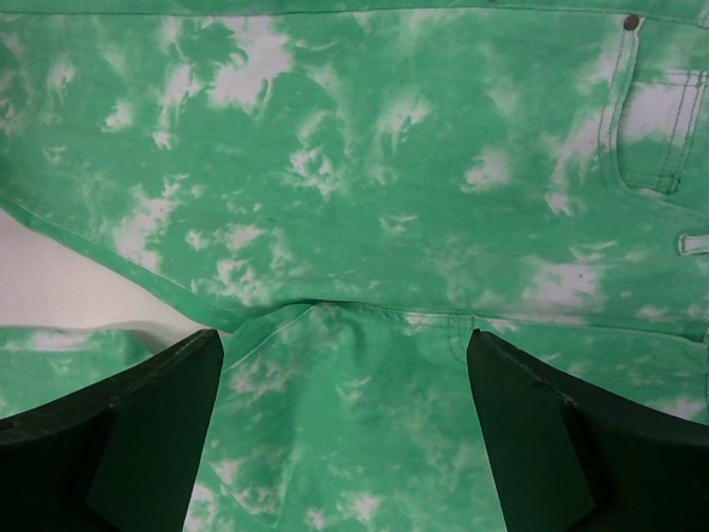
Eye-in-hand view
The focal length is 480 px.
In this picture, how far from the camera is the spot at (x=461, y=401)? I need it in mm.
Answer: 281 millimetres
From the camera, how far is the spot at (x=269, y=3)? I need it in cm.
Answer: 29.2 centimetres
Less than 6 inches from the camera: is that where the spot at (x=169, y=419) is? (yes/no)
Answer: yes
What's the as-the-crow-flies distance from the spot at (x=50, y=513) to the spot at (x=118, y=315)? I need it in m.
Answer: 0.324 metres
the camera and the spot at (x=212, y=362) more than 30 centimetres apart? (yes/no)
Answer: no
